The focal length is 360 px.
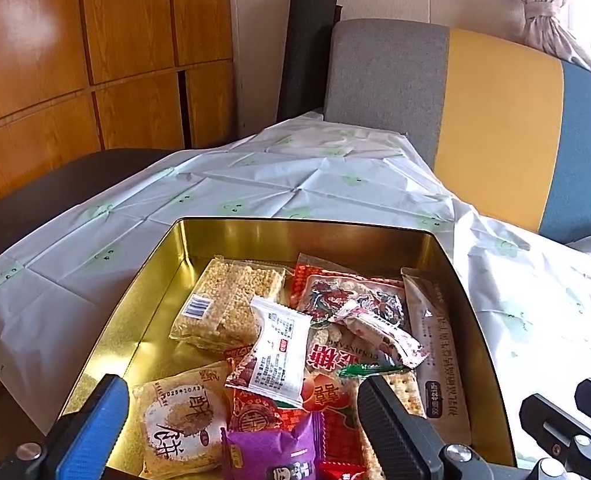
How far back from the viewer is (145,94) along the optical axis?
3.298 ft

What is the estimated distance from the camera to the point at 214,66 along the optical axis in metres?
1.293

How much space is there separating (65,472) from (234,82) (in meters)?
1.588

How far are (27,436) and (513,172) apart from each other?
1.498 meters

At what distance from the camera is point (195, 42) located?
115.0cm

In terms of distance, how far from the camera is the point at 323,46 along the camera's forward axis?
1.112 metres

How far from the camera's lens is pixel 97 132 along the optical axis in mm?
867

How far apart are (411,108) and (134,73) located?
836 millimetres

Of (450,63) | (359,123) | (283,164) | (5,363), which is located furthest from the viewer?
(359,123)

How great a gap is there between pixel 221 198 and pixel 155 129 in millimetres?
729

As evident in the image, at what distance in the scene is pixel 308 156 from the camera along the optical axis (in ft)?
2.291

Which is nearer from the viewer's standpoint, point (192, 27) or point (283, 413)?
point (283, 413)

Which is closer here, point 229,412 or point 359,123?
point 229,412

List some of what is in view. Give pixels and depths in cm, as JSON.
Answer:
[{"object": "rice cracker bar", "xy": [228, 304], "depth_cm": 29.7}, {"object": "white sachet", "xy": [280, 352], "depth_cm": 23.2}, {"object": "dark seat", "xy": [36, 211], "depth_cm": 52.0}, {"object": "round pastry pack", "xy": [181, 427], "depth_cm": 19.1}, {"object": "purple packet", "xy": [274, 462], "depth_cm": 16.5}, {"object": "gold metal tin", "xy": [152, 298], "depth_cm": 30.9}]

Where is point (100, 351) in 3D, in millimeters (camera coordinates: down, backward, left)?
(77, -215, 135)

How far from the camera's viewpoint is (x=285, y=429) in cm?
19.1

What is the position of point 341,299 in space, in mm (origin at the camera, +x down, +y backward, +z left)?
(50, -305, -40)

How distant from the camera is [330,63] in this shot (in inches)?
41.61
